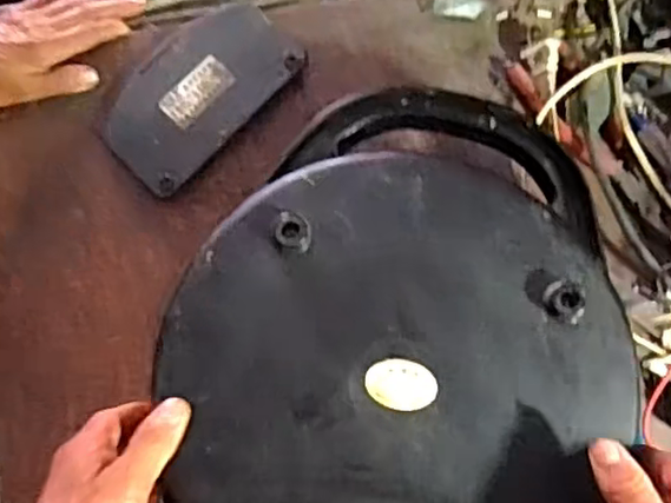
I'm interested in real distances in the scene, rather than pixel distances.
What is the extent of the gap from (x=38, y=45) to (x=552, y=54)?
39.5cm

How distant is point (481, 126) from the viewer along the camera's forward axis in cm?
55.8

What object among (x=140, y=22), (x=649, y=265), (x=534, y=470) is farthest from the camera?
(x=140, y=22)

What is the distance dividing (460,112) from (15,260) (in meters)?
0.356

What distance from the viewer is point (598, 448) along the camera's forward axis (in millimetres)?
434

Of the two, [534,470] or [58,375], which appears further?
[58,375]

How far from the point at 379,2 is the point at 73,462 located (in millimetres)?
431

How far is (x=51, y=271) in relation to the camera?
0.597 meters

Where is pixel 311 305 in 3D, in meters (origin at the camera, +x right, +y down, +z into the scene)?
(-0.015, 0.036, 0.491)

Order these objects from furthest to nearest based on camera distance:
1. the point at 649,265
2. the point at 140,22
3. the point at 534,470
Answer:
the point at 140,22 → the point at 649,265 → the point at 534,470

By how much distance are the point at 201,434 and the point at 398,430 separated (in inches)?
4.90

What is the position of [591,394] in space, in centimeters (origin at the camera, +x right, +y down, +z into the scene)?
(16.0, 9.0, 47.8)

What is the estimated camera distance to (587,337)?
0.488 metres

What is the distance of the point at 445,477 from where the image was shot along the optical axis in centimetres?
46.4

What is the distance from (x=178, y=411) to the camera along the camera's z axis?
1.521 feet

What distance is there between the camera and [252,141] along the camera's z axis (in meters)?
0.624

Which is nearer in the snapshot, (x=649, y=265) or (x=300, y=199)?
(x=300, y=199)

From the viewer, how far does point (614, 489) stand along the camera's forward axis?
419mm

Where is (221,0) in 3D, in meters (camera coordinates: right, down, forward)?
(-0.095, -0.205, 0.664)

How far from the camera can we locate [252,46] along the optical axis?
633 mm

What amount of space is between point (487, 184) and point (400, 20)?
0.650 ft

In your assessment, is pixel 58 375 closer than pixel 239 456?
No

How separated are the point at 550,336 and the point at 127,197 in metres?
0.340
